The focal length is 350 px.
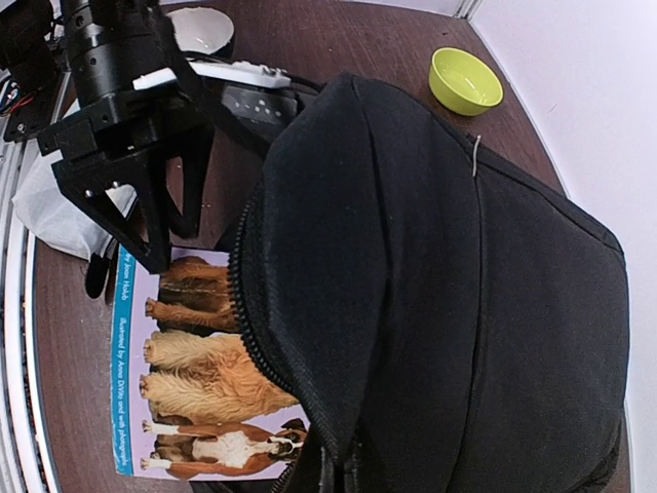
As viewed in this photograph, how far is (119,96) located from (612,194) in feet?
1.893

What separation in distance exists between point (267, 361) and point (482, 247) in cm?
22.2

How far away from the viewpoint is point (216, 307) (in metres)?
0.209

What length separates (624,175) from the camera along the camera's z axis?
14.69 inches

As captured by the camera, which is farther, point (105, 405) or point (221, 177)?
point (221, 177)

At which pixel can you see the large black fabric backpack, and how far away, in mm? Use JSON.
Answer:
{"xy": [441, 289], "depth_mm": 233}

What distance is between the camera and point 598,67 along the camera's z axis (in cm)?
37.0

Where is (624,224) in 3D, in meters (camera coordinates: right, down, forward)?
(0.424, -0.029, 0.384)

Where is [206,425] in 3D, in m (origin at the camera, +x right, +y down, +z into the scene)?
(-0.080, 0.115, 0.190)

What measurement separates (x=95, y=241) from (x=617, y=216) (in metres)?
0.643

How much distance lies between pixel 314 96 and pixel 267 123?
0.085ft

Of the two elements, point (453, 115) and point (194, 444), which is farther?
point (453, 115)

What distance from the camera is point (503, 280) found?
0.259 meters

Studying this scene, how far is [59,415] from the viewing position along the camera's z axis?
0.225 meters

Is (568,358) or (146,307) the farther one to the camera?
(568,358)

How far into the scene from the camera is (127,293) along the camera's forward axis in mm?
192

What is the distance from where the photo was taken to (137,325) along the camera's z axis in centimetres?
19.1

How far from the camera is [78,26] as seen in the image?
0.395ft
